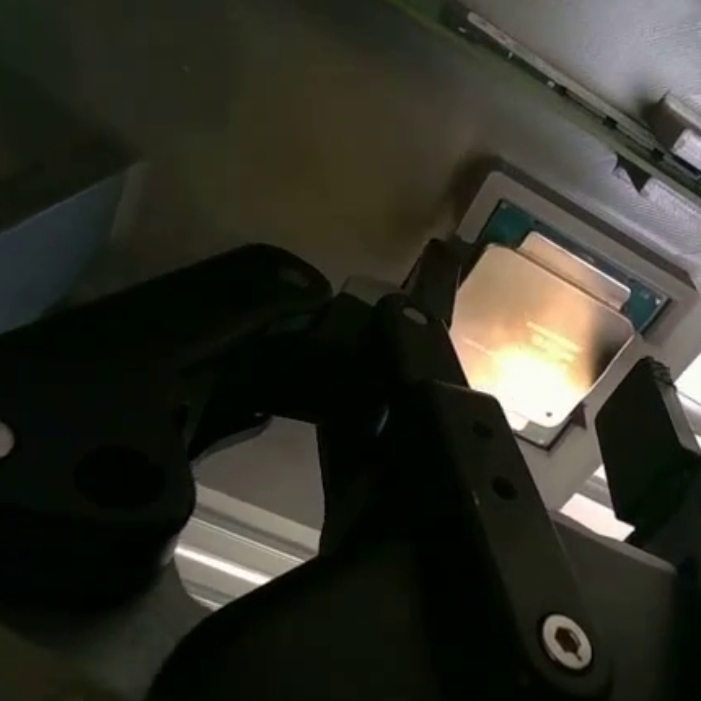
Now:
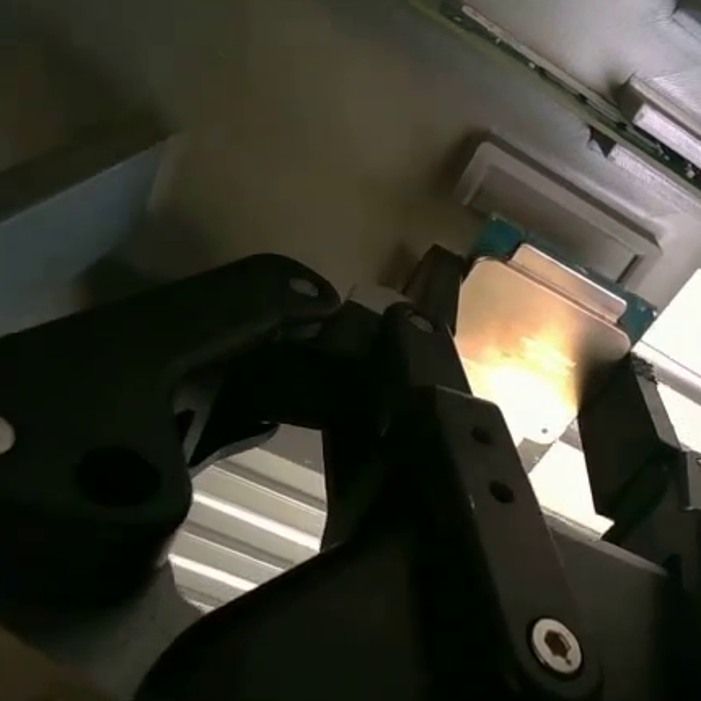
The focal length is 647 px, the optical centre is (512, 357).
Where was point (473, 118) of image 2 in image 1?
[481, 142]
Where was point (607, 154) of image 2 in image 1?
[639, 187]
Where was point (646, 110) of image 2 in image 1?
[688, 136]
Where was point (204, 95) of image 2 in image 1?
[169, 118]
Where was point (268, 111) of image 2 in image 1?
[242, 136]
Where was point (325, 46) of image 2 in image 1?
[307, 60]
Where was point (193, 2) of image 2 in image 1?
[151, 10]
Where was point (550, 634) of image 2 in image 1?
on the gripper
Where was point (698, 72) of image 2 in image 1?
out of view
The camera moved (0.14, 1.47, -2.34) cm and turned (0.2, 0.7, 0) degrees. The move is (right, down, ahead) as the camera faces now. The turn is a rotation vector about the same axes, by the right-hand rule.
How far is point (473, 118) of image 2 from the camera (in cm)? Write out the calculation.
Match in image 1: (481, 142)
Lens distortion: small
With the camera's turn undone = (481, 142) rotated by (-0.2, -0.7, 0) degrees = (473, 144)
Parallax in y = 144 - 118 = 26 px
Pixels from centre = 144 - 357 = -213 px
Depth = (focal length · move down - pixels from centre · move ahead) / parallax = (647 · 1.47 - (-213) · (-2.34)) / 26 = (951.09 - 498.42) / 26 = 452.67 / 26 = 17.4 cm
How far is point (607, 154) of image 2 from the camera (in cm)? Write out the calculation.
Match in image 1: (639, 187)
Lens distortion: small
With the camera's turn undone = (639, 187) rotated by (-0.2, -0.7, 0) degrees = (631, 190)
Parallax in y = 190 - 154 = 36 px
Pixels from centre = 190 - 357 = -167 px
Depth = (focal length · move down - pixels from centre · move ahead) / parallax = (647 · 1.47 - (-167) · (-2.34)) / 36 = (951.09 - 390.78) / 36 = 560.31 / 36 = 15.6 cm
